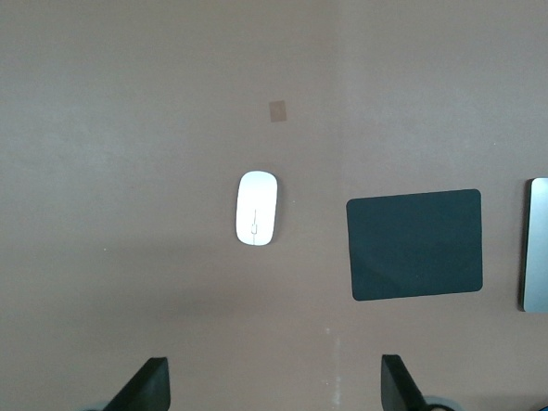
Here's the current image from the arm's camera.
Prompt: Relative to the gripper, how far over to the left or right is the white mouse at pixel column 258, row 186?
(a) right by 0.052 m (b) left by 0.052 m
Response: (b)

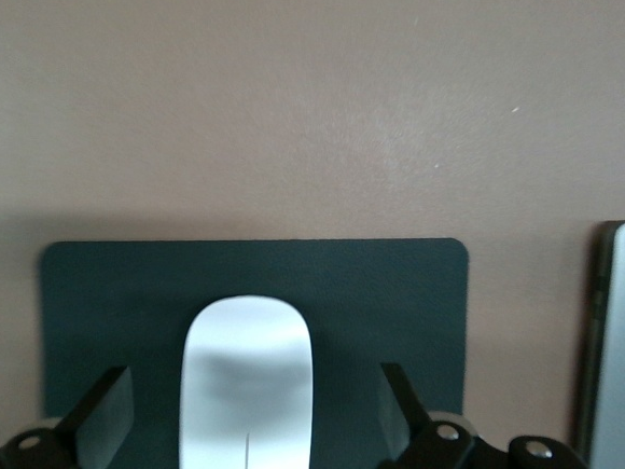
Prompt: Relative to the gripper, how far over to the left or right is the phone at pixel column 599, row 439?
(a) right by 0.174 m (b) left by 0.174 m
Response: (a)

